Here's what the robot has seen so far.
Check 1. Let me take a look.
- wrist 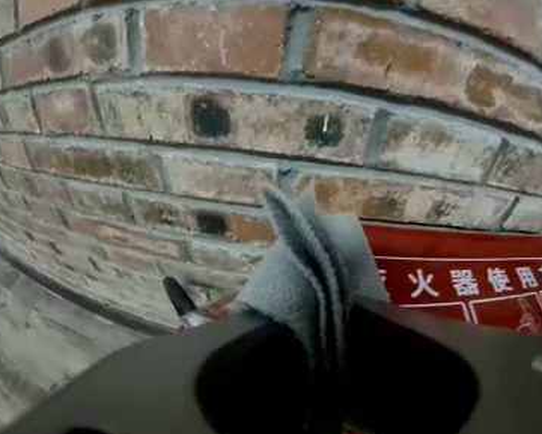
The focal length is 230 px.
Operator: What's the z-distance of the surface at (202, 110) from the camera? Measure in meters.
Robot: 0.163 meters
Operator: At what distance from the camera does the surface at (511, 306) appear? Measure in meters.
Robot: 0.115 meters
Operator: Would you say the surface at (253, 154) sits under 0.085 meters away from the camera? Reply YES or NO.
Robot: NO
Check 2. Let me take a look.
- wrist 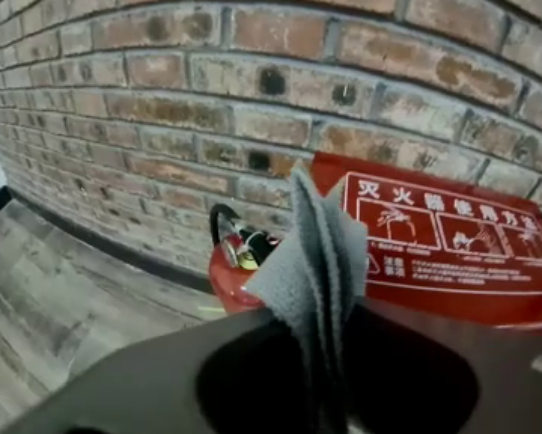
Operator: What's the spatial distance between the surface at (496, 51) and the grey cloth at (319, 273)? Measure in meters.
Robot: 0.297 meters
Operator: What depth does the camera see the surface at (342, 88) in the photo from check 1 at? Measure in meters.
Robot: 0.131 meters
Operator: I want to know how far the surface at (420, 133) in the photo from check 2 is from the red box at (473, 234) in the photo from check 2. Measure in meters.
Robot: 0.138 meters
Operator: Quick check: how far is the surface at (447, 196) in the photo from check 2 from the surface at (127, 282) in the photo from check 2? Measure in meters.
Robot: 0.890 meters
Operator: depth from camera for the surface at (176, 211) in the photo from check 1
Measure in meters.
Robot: 0.248 meters
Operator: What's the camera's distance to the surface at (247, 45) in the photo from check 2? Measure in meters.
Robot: 0.222 meters
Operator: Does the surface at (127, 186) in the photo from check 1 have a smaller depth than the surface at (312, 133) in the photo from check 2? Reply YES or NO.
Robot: YES
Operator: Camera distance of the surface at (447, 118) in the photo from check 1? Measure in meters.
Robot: 0.125 meters
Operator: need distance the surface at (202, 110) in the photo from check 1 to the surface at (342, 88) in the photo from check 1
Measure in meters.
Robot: 0.105 meters
